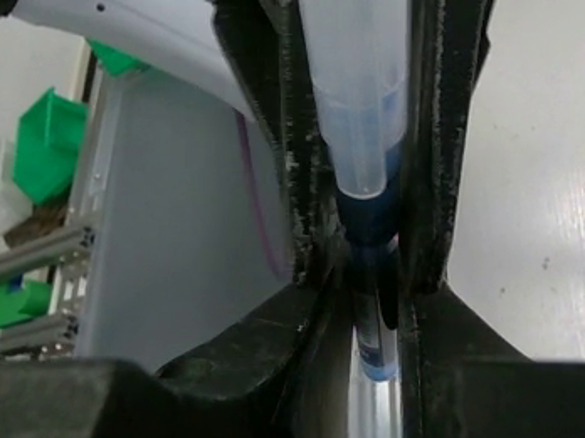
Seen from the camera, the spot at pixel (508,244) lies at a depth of 0.514m.
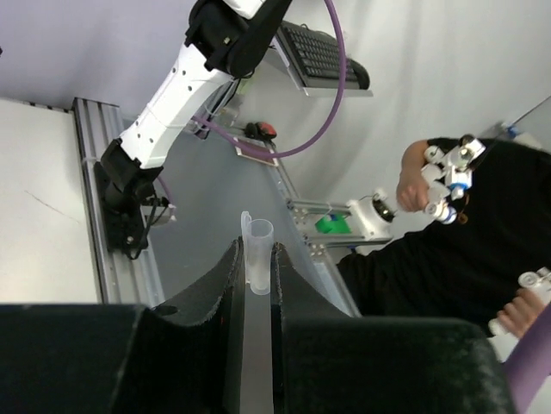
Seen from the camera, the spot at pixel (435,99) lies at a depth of 1.471m.
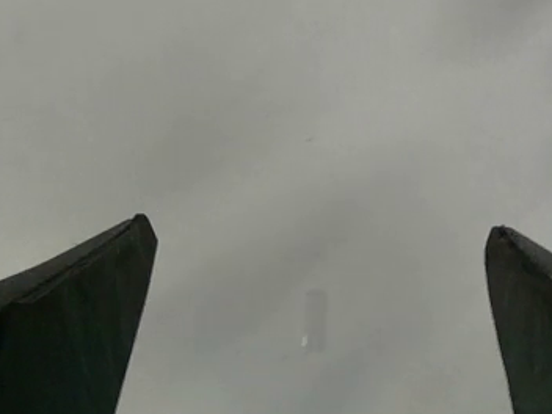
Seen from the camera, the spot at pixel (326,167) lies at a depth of 0.468m.
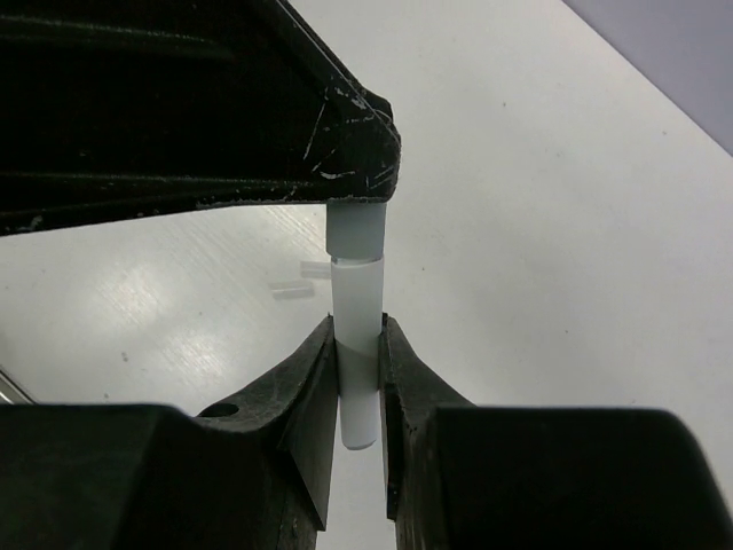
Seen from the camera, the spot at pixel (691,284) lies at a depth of 0.492m.
